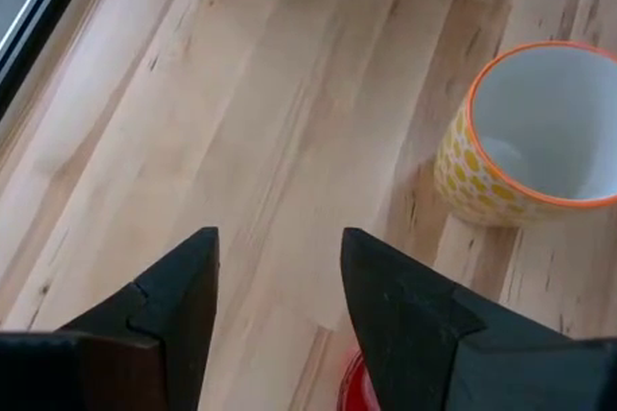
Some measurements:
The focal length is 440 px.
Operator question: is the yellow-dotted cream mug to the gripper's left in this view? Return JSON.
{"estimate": false}
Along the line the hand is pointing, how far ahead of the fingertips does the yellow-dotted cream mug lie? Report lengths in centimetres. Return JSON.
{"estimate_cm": 15.8}
